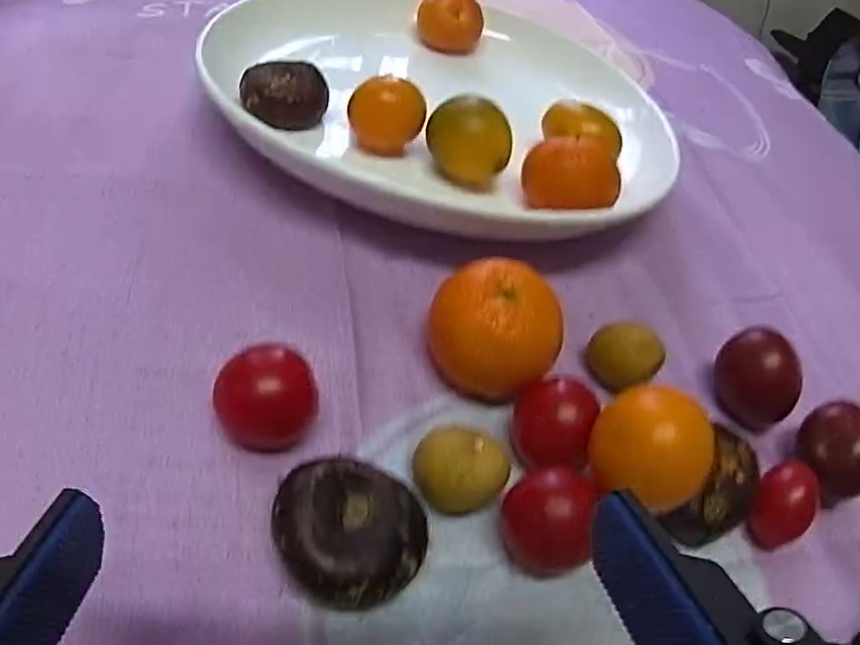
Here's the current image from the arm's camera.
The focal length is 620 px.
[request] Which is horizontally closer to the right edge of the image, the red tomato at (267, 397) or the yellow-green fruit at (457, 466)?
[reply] the yellow-green fruit
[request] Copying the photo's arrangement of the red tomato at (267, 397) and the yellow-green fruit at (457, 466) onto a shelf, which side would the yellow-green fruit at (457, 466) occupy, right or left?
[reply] right
